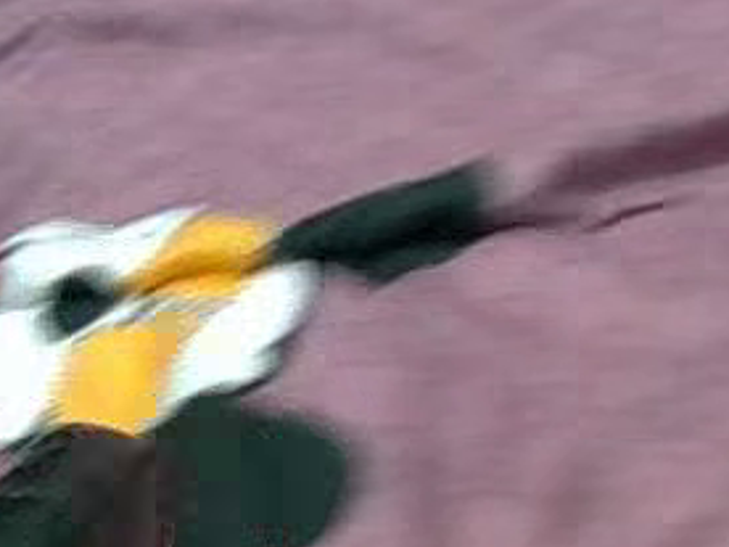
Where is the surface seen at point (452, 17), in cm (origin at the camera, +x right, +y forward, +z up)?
(2.5, 31.2, 7.2)

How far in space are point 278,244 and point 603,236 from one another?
0.227ft

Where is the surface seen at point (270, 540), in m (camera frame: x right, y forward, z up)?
(-0.015, 0.172, -0.043)

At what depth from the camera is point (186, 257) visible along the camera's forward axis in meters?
0.24

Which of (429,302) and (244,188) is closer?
(429,302)

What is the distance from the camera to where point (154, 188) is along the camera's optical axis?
0.882 feet

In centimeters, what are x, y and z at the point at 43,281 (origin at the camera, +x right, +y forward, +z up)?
(-7.3, 24.8, -0.2)

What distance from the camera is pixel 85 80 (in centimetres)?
32.9

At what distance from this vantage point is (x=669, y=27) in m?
0.28

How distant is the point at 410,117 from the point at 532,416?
110 millimetres

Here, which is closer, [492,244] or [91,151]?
[492,244]

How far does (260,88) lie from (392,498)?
0.513 ft

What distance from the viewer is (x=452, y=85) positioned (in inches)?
11.04

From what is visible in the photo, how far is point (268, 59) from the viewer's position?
31.6 centimetres

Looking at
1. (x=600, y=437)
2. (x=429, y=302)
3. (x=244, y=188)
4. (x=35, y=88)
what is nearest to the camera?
(x=600, y=437)

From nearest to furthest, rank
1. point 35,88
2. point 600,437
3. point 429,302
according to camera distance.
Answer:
point 600,437 < point 429,302 < point 35,88

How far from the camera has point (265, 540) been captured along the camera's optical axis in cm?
17.2

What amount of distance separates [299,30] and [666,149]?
5.18 inches

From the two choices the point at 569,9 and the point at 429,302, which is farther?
the point at 569,9

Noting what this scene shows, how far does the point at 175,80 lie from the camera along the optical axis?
0.32 m

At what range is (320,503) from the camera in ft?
0.57

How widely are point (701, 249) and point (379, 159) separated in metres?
0.08

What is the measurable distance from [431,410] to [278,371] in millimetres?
34
